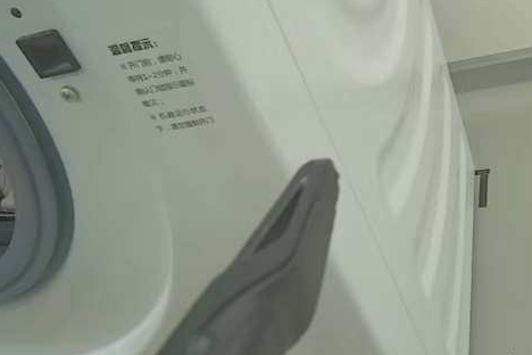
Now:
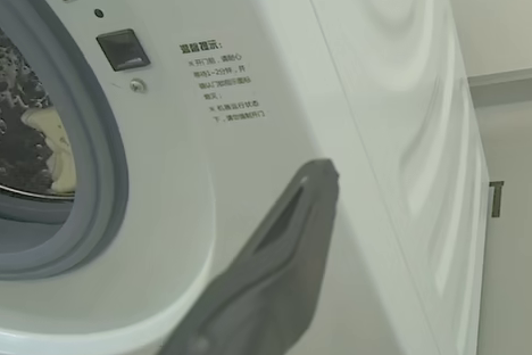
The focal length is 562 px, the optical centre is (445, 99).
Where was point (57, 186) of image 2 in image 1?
[6, 202]
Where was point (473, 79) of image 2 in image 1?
[452, 64]
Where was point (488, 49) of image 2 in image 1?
[465, 32]
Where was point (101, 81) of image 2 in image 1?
[28, 89]
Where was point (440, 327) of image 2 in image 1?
[429, 332]
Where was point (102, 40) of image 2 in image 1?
[24, 43]
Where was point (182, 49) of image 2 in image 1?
[112, 50]
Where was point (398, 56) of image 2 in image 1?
[369, 45]
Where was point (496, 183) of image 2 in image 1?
[481, 172]
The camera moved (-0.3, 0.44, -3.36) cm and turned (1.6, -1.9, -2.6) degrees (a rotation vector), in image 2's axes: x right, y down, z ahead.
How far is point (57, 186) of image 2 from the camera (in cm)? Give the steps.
Match in image 1: (6, 202)
Lens distortion: too large to triangulate
Depth by eye ≈ 48.6 cm
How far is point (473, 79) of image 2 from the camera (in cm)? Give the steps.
Match in image 1: (452, 64)
Lens distortion: small
With the camera's turn undone = (452, 64) rotated by (-1.6, 1.9, 2.6) degrees = (472, 80)
Shift in x = 472 - 473 = -1 px, too small to triangulate
Depth by eye ≈ 90.5 cm
